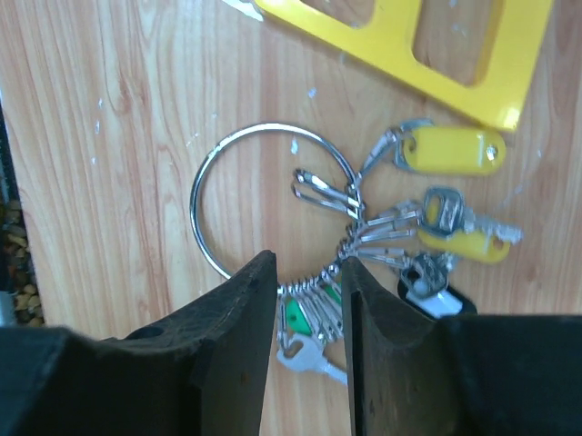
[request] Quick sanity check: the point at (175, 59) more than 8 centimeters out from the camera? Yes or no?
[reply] yes
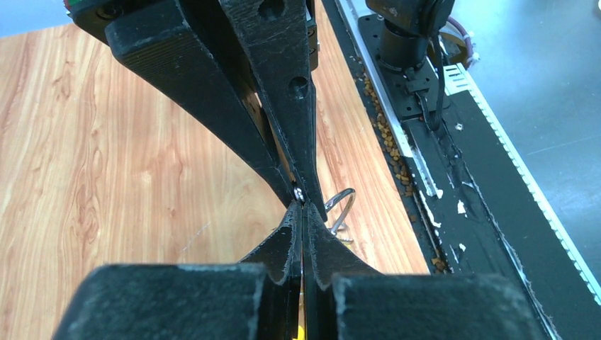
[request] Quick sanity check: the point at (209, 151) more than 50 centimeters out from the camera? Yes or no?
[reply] no
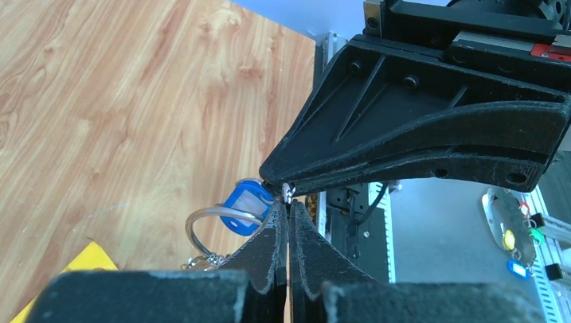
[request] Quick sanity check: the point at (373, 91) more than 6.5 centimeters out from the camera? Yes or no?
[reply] yes
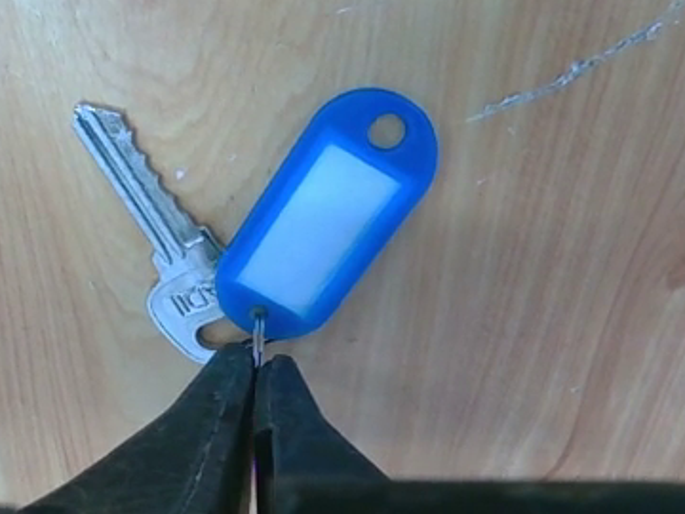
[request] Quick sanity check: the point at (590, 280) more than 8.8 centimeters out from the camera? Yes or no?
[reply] yes
